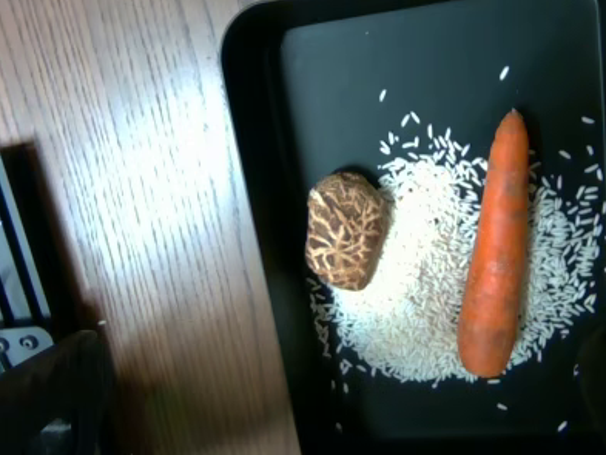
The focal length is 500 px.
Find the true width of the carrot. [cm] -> 2.3 centimeters
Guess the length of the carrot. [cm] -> 13.3 centimeters
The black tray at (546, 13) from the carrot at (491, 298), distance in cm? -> 14.1 centimeters
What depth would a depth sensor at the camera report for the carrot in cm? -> 24.9 centimeters
